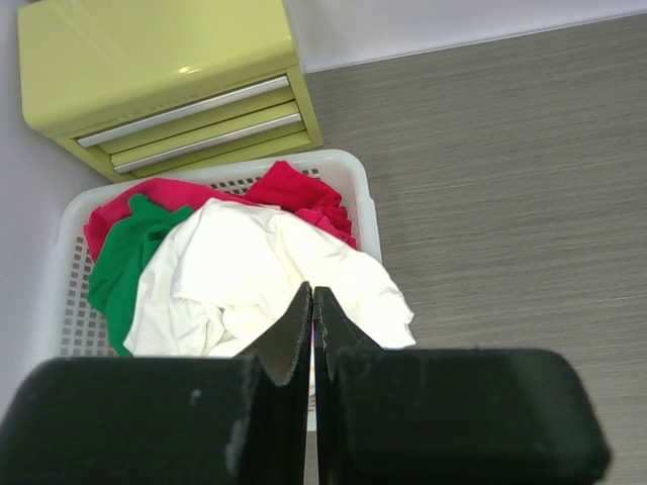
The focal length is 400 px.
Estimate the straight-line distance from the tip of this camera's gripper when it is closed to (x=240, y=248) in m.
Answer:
0.200

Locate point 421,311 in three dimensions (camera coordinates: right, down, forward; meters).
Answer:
(0.109, 0.075, 0.446)

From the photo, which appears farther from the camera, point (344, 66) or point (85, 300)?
point (344, 66)

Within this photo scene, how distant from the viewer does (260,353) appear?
85mm

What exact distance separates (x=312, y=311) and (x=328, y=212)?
0.305 meters

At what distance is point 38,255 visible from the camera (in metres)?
0.413

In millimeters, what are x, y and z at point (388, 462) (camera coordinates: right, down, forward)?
(5, 16, 29)

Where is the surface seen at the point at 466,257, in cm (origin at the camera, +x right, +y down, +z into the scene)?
(16.4, 1.4, 45.8)

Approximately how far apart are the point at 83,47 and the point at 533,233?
517mm

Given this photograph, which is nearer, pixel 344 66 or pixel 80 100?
pixel 80 100

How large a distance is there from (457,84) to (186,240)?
41.3 cm

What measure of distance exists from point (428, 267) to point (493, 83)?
0.272m

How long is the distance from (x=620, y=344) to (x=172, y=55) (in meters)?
0.533

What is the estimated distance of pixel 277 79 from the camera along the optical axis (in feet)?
1.345

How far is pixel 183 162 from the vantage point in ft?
1.683

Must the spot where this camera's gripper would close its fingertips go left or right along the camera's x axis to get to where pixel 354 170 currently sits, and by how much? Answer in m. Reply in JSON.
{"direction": "right", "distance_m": 0.033}

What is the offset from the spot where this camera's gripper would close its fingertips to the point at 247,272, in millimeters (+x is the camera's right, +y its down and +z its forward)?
(-61, 5, 181)

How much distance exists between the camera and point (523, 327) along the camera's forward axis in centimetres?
42.3

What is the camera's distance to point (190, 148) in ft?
1.588

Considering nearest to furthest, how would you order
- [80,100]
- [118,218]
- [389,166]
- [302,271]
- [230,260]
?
[230,260] → [302,271] → [80,100] → [118,218] → [389,166]

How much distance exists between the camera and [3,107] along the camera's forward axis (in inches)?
15.29

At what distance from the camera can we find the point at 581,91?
50.1 centimetres

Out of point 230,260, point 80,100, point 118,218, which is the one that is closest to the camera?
point 230,260

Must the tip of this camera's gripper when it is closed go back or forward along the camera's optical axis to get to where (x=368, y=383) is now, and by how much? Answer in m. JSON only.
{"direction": "back", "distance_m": 0.115}

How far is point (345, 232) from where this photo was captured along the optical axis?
0.408 meters

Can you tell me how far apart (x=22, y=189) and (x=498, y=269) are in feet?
1.688

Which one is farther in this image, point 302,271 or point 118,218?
point 118,218
